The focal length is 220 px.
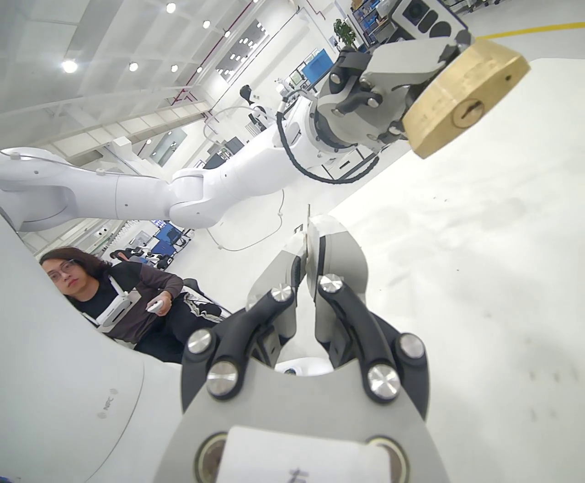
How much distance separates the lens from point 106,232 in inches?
179.58

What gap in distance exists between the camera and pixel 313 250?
4.27 inches

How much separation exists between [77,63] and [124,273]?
4.088 m

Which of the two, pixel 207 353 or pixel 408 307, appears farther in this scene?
pixel 408 307

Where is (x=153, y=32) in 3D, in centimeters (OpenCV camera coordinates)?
(-266.5, -359.6, 365.4)

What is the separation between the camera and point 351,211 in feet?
1.746

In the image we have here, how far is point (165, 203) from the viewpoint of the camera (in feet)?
1.444

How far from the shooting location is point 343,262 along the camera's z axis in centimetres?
9.9

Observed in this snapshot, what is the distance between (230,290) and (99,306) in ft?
5.003

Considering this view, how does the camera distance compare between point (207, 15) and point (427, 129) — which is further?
point (207, 15)

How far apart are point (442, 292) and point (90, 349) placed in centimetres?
49.5

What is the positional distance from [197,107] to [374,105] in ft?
23.526

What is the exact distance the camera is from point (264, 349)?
0.081 m

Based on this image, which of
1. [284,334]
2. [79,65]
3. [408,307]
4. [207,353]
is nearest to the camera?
[207,353]

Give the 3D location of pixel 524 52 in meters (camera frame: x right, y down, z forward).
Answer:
(1.836, -1.436, 1.572)

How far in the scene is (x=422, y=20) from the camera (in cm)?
17.6

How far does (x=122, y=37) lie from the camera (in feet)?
10.519

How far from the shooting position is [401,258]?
0.345 metres

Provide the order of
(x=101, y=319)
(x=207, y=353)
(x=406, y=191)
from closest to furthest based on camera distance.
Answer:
1. (x=207, y=353)
2. (x=406, y=191)
3. (x=101, y=319)

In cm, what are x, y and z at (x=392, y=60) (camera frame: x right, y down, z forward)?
(5.3, -9.5, 12.0)

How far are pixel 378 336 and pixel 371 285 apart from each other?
306 millimetres

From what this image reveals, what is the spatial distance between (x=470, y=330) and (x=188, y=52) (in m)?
6.976

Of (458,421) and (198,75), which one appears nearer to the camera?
(458,421)
